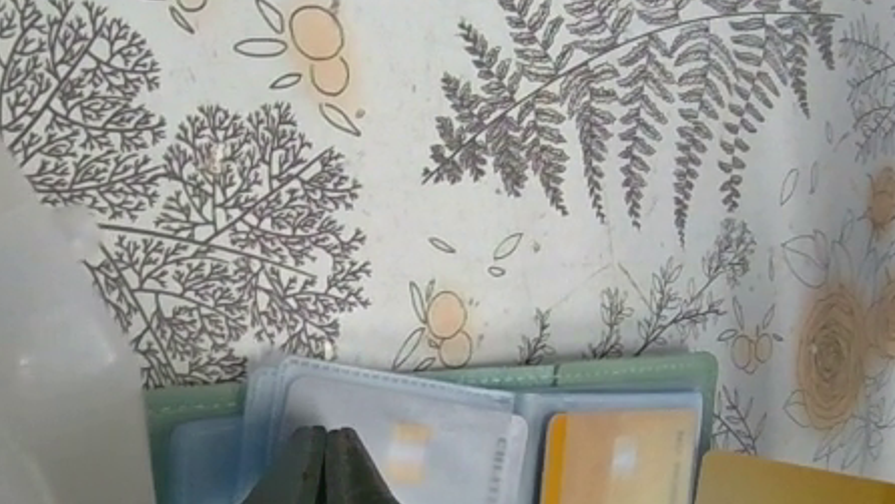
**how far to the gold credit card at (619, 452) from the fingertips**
The gap is 7 centimetres.

